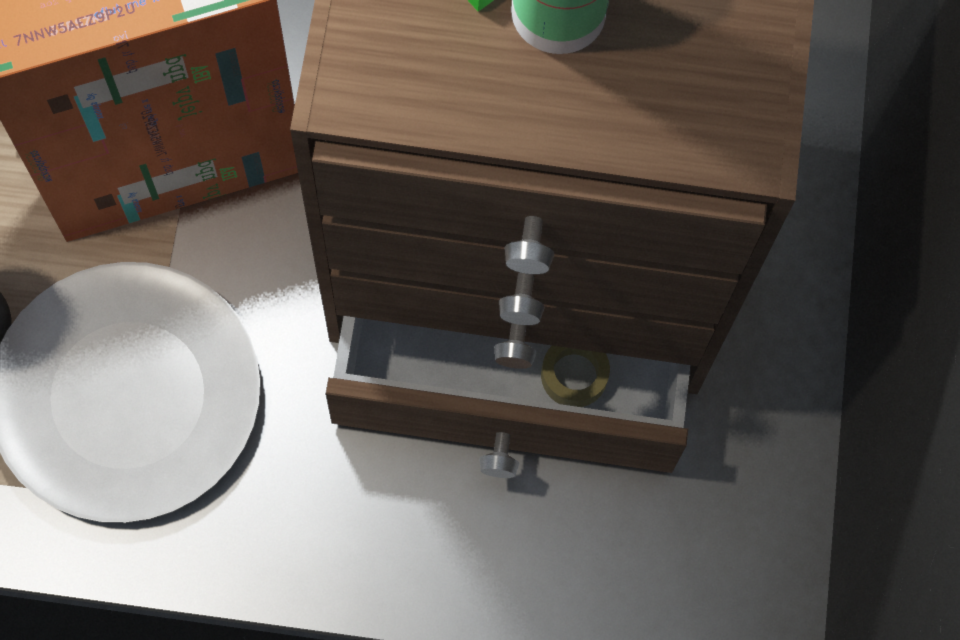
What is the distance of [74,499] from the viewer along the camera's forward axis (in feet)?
4.180

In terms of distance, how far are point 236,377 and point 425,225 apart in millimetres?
311

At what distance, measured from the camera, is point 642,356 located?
1222mm

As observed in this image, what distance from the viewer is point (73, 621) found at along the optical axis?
201.2cm

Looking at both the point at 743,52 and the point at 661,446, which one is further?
the point at 661,446

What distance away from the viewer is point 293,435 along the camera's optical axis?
1.309m

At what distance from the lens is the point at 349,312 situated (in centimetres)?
122.1

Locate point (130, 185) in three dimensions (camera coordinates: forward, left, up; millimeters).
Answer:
(1294, 248, 96)

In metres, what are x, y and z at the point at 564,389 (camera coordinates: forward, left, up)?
(1.293, -0.060, -0.049)

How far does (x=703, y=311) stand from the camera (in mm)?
1119

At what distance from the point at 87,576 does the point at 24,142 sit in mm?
309

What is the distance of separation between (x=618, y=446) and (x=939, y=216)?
11.05 inches

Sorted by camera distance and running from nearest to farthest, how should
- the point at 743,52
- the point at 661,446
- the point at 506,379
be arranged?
the point at 743,52 < the point at 661,446 < the point at 506,379

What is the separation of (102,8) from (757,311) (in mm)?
529

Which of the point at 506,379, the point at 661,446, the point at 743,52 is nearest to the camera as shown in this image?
the point at 743,52

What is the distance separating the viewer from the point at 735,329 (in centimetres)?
134.2

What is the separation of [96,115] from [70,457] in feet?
0.853

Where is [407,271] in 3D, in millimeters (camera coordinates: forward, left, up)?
(1127, 45, 30)

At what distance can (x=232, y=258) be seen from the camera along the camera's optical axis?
1.350 meters

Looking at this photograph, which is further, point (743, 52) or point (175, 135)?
point (175, 135)

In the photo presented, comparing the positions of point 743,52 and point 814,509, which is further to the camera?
point 814,509

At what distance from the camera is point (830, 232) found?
4.488 feet

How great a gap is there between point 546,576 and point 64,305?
39.9 cm
